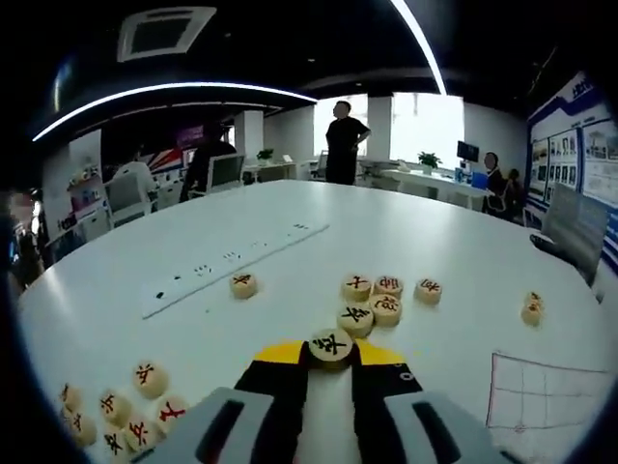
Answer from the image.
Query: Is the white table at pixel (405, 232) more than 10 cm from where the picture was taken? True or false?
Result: true
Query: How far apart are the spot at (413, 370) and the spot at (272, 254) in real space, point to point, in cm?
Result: 20.3 cm
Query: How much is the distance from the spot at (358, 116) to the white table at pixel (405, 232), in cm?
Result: 501.0 cm
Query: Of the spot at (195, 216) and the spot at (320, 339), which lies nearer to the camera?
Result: the spot at (320, 339)
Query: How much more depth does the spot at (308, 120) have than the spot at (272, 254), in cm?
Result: 459.3 cm
